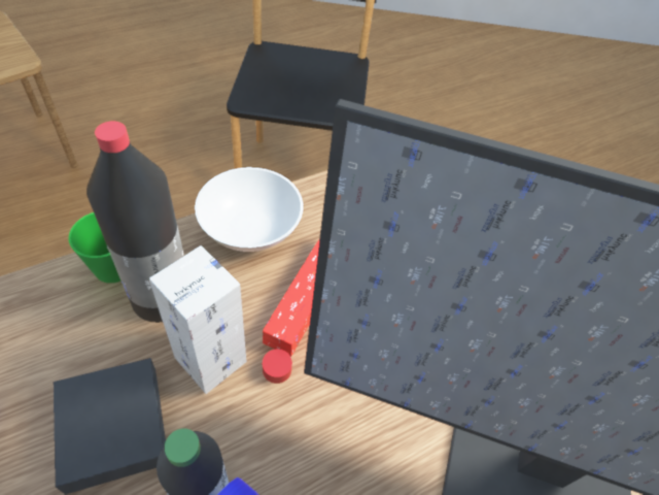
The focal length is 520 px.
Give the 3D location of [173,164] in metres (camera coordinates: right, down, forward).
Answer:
(-0.639, -0.339, 2.102)

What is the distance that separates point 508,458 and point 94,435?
19.77 inches

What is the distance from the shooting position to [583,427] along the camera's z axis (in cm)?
49.7

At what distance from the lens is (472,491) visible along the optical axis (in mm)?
627

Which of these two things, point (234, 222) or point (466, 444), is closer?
point (466, 444)

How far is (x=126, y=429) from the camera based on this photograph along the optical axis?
605 mm

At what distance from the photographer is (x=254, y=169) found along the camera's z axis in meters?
0.864

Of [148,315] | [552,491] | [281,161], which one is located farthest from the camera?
[281,161]

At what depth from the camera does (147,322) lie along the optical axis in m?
0.734

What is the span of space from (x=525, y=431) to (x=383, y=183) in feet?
1.133

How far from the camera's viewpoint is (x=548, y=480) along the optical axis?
2.085ft

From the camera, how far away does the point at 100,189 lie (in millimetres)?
544

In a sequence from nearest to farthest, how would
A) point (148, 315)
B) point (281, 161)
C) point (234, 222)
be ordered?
point (148, 315) → point (234, 222) → point (281, 161)

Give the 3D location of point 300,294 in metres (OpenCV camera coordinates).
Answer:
(-0.043, 0.067, 0.742)

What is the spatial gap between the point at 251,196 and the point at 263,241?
9.3 cm

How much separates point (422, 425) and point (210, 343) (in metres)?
0.297

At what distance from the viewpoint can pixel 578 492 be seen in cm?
63.8

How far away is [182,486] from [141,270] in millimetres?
266

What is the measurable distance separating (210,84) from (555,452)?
2.284 m

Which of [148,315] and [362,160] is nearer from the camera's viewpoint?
[362,160]

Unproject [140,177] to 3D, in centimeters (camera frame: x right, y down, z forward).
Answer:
(-20.2, -7.4, 54.8)

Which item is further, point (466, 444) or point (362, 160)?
point (466, 444)

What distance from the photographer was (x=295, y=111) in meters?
1.649
